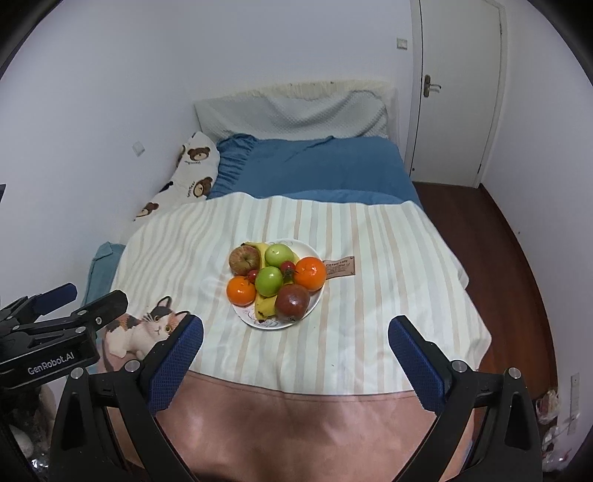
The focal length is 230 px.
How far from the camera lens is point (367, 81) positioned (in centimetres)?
117.8

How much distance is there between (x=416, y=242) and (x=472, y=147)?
69.77 inches

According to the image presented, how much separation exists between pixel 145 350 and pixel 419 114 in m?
1.956

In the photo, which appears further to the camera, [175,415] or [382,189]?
[382,189]

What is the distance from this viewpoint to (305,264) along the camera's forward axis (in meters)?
0.408

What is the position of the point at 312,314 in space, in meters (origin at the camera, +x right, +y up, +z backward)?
(0.029, -0.113, -0.405)

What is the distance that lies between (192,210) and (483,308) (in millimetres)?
1506

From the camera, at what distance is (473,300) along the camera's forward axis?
1.031m

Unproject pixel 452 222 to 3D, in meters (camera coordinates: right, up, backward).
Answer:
(1.158, 0.213, -1.420)

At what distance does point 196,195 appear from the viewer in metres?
1.194

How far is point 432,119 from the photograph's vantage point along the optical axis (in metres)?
1.305

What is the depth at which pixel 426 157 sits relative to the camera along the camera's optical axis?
1.558 m

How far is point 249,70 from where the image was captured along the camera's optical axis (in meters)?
1.201

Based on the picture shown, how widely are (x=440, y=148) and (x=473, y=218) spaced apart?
2.064 ft

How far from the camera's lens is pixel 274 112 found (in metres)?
1.399

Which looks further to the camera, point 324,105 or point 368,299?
point 324,105
